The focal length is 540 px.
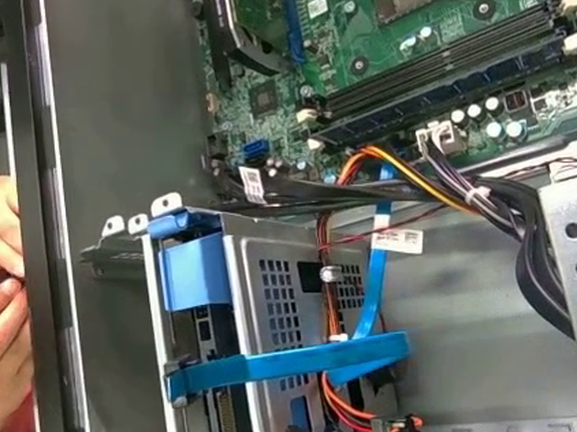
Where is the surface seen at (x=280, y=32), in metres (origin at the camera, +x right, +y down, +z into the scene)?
(-0.005, -0.117, 0.353)

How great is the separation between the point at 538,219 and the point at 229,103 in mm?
247

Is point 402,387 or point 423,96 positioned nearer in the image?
point 423,96

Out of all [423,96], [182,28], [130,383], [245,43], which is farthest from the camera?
[182,28]

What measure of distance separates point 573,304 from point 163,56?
0.31 meters

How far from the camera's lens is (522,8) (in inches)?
11.69

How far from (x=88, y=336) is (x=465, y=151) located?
0.22m

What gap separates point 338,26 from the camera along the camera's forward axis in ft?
1.17

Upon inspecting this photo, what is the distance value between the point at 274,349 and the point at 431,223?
14.6 centimetres

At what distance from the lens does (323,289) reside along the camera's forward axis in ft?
0.91

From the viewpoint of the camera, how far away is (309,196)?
0.923 feet

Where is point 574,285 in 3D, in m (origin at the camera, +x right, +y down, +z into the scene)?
(0.073, 0.018, 0.140)

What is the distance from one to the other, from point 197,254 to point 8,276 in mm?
345

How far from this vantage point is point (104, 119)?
29.9 cm

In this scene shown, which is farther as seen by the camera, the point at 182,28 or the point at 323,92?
the point at 182,28

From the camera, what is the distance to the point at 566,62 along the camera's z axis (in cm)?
28.0

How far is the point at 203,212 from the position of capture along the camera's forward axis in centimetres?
22.5

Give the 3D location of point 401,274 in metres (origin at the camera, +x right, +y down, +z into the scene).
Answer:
(0.069, 0.036, 0.336)

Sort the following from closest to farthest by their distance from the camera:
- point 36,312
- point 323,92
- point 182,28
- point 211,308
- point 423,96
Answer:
point 211,308, point 36,312, point 423,96, point 323,92, point 182,28

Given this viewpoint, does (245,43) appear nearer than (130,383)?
No

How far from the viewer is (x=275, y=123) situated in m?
0.38

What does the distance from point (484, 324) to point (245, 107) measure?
0.21 meters

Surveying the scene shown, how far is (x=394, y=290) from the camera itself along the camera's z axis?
0.34 metres
